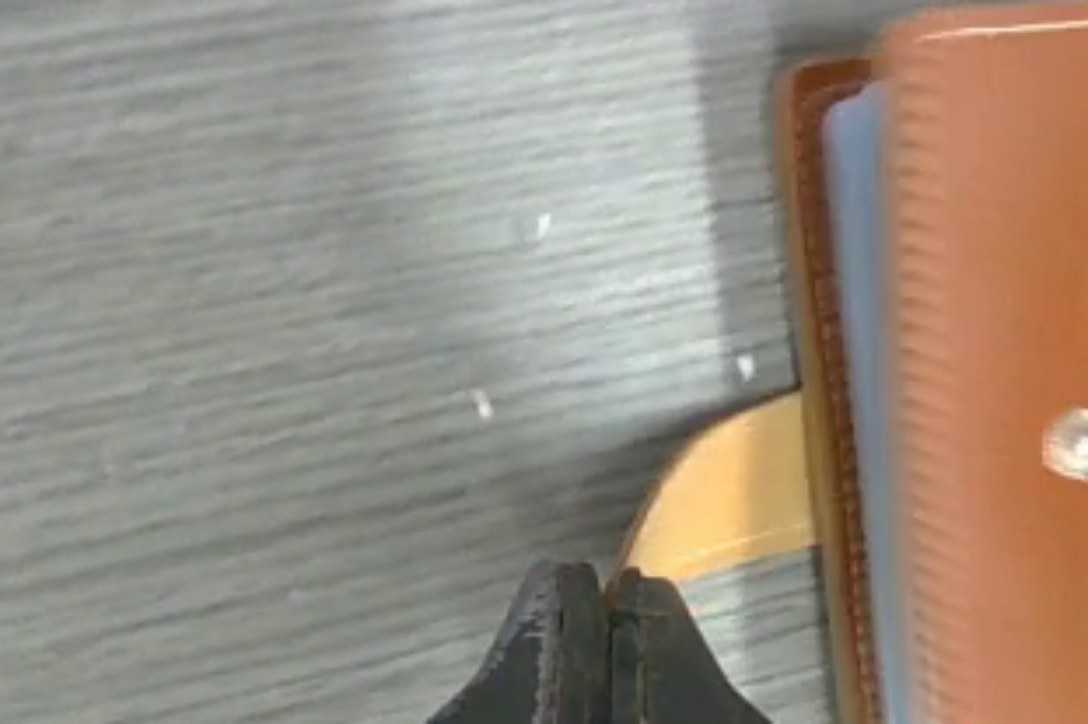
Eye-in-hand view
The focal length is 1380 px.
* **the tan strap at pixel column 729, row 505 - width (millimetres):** 22
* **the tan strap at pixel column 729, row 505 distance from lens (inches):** 7
